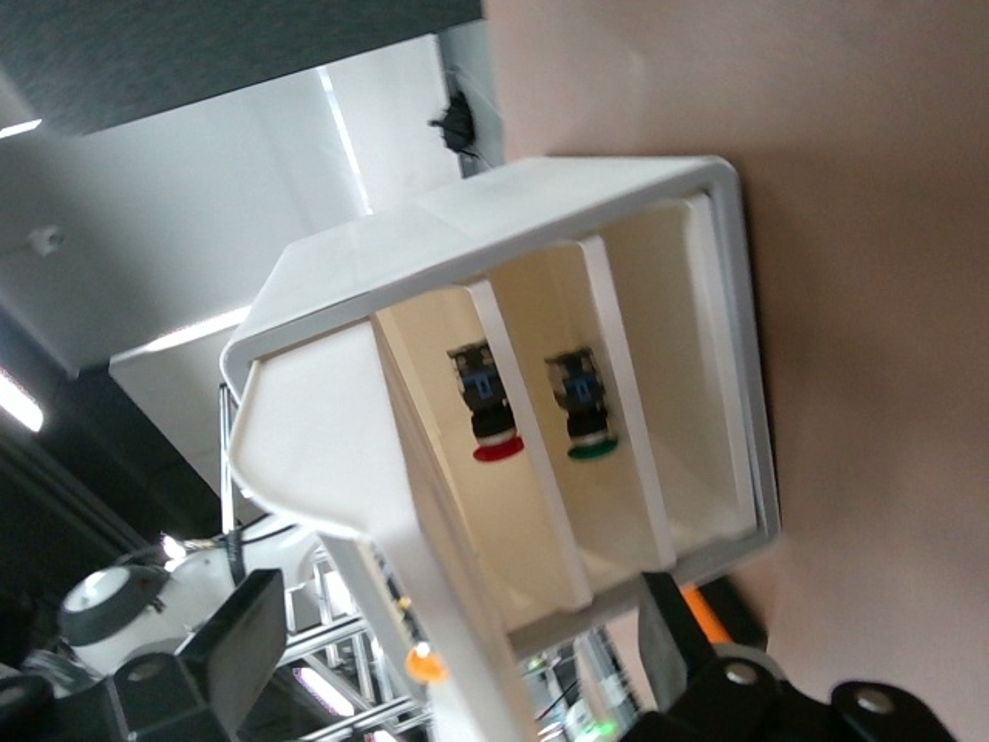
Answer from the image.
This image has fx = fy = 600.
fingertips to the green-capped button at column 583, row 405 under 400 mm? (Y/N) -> Y.
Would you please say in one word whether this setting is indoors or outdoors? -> Indoors
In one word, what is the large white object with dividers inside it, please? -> Bin
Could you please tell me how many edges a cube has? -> Twelve edges
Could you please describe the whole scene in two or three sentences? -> A white bin with cream-coloured inner compartments appears tilted in the view, holding two push buttons, one with a red cap and one with a green cap, in separate sections. Dark gripper fingers reach in from the bottom edge, beside a plain brownish surface. Behind the bin are metal framing, white and dark equipment, and bright ceiling lights.
